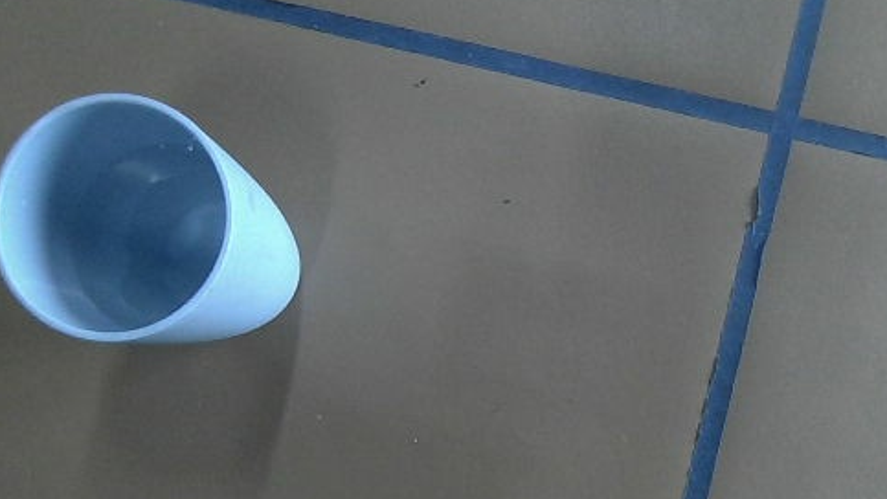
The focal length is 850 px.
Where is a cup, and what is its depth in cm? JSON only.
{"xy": [136, 235], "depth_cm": 34.1}
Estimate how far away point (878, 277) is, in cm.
36.2
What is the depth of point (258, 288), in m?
0.31
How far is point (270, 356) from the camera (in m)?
0.37
